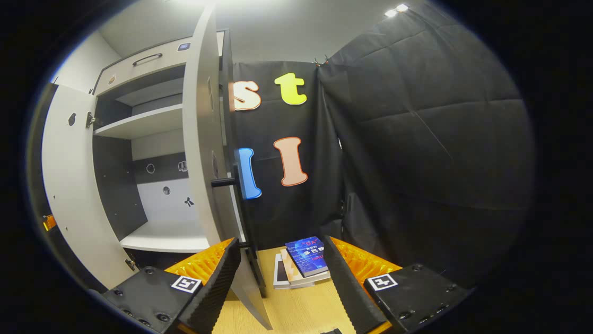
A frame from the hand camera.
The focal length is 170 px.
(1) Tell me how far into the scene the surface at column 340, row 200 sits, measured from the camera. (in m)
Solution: Somewhere near 1.012 m.
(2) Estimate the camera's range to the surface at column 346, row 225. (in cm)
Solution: About 96.9 cm.
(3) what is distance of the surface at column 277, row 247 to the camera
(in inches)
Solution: Estimated at 36.5 in.
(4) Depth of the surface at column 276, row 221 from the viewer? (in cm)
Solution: 92.7 cm, roughly.
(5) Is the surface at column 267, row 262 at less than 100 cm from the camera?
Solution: yes
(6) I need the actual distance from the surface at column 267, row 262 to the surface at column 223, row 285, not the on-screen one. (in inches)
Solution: Approximately 29.6 in.
